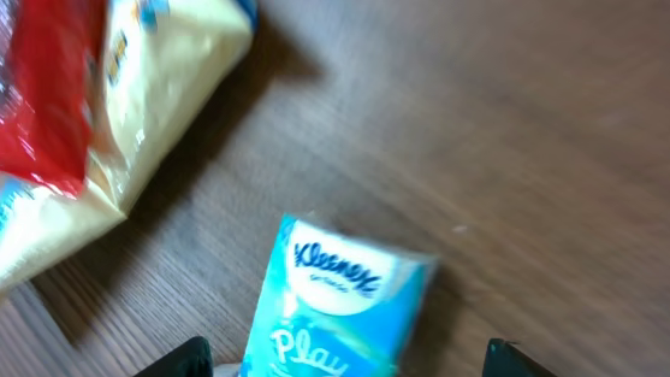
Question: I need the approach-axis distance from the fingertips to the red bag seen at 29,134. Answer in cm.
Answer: Roughly 6.4 centimeters ahead of the tips.

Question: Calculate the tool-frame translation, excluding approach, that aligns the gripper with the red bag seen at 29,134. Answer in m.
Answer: Aligning the claw with the red bag seen at 29,134 in the gripper frame takes 0.114 meters to the left and 0.040 meters up.

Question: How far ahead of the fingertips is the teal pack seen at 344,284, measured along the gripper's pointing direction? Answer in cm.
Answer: I'd say 3.0 centimeters.

